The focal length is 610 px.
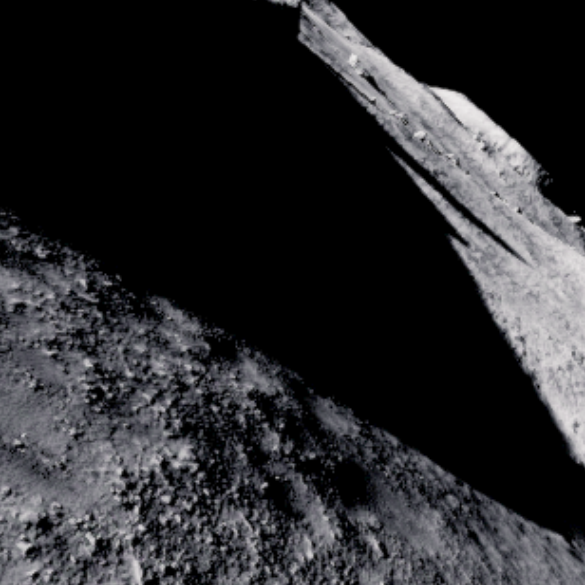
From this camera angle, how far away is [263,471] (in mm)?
4661

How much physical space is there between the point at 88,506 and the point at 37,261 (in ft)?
8.71

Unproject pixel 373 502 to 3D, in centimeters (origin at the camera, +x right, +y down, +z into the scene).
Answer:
(79, 208, 570)

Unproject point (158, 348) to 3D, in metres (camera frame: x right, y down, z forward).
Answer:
(-1.08, 0.52, 5.37)

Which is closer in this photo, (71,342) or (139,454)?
(139,454)

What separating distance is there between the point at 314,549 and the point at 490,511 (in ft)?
22.5

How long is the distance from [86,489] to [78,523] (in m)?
0.27

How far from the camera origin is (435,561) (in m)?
5.48

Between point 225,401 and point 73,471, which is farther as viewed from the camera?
point 225,401

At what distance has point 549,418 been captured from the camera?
2873 centimetres

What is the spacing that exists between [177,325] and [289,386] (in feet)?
5.25

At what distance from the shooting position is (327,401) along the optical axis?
25.7 ft

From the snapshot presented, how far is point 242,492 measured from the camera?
13.6ft

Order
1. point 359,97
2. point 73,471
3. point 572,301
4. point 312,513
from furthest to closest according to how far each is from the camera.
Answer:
point 359,97 → point 572,301 → point 312,513 → point 73,471

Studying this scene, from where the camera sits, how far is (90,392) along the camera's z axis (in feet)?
13.1

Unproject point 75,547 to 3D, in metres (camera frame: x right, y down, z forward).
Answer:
(-0.95, 1.15, 2.73)

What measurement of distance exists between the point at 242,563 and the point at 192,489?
1.94 ft

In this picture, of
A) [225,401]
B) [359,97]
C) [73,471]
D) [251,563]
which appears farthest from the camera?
[359,97]

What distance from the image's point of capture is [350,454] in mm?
6575

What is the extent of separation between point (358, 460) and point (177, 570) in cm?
385

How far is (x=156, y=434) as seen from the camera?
161 inches

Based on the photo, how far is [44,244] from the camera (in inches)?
221
